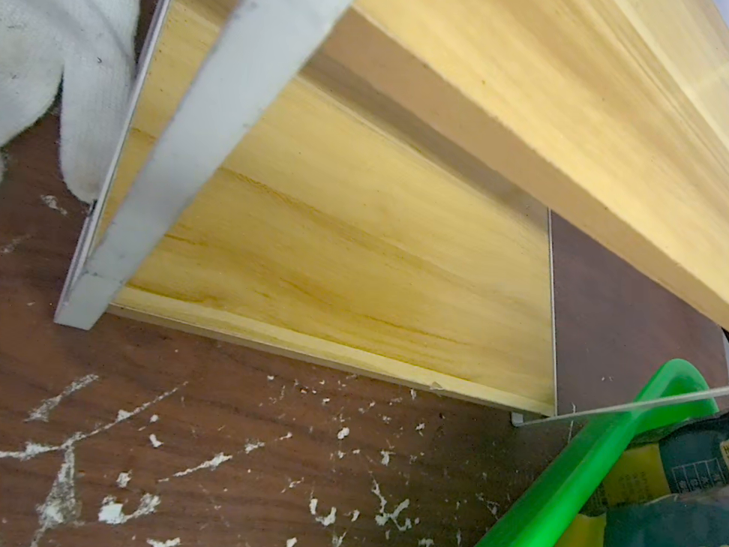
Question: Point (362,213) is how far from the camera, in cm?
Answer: about 30.3cm

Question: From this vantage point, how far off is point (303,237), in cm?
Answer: about 27.7cm

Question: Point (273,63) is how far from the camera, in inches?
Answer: about 3.7in

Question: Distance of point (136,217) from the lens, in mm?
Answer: about 151mm

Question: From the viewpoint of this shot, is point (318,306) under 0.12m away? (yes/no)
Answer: no

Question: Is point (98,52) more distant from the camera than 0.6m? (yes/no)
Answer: no

